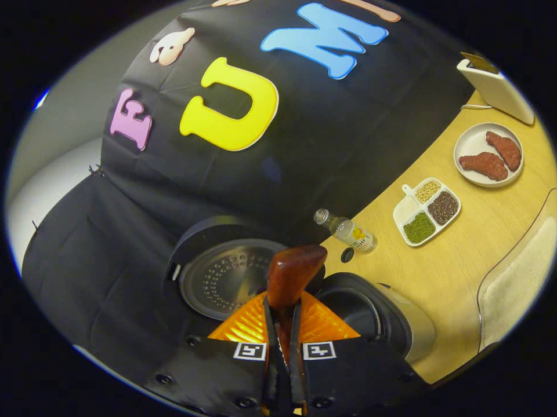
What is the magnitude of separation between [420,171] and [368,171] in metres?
0.182

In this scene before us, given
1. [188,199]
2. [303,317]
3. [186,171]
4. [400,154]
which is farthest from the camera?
[188,199]

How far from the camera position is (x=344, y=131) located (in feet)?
1.602

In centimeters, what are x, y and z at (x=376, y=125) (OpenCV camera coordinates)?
(29.4, -28.7, 45.1)

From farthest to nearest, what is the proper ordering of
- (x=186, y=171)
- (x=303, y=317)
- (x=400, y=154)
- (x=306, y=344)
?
(x=186, y=171)
(x=400, y=154)
(x=303, y=317)
(x=306, y=344)

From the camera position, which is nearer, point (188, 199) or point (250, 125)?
point (250, 125)

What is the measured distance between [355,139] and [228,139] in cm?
40.1

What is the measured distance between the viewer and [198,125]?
0.537m

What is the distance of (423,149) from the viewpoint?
444mm

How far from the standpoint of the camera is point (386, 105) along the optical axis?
40.0 centimetres

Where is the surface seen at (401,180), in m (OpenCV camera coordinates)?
(0.402, -0.105, 0.504)

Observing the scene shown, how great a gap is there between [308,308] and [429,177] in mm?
525

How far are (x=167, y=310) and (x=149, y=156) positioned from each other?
784 millimetres

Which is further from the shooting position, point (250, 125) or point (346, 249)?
point (346, 249)

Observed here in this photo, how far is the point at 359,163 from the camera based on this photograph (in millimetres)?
536

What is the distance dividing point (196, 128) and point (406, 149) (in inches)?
27.96

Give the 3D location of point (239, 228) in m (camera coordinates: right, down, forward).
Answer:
(-0.046, 0.027, 0.214)

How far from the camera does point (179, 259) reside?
0.643 ft

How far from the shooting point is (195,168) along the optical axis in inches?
25.87

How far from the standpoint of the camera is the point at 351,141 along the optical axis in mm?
500

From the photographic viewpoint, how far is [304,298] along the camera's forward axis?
4.54 inches

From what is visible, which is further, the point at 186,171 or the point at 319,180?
the point at 186,171

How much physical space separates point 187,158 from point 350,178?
60.5cm
